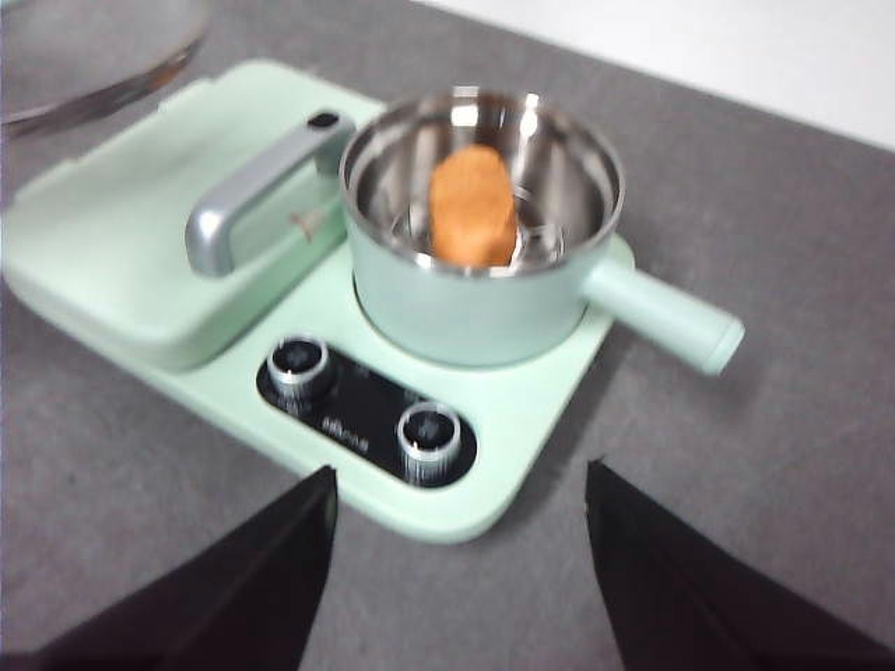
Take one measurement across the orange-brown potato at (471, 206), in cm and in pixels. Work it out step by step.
Real size ≈ 4.6 cm
Edge pixels: (430, 206), (513, 206)
Size in the image = 513 - 430 = 83 px
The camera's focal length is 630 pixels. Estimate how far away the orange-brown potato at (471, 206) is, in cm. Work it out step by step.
Distance from the camera = focal length × real size / size in the image = 630 × 4.6 / 83 = 34.9 cm
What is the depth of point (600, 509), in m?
0.11
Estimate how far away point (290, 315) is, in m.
0.39
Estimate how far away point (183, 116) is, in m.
0.46
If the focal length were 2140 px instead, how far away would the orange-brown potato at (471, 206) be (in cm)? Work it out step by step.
Distance from the camera = focal length × real size / size in the image = 2140 × 4.6 / 83 = 118.6 cm
